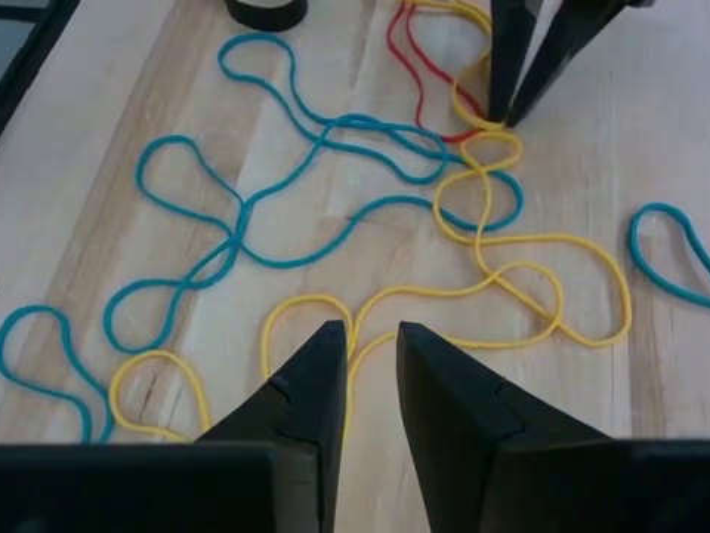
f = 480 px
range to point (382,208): 22.3 centimetres.
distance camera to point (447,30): 26.8 centimetres.
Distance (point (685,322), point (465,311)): 8.6 centimetres.
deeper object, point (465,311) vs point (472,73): Point (472,73).
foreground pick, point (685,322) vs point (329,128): Point (685,322).
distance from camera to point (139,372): 19.5 centimetres.
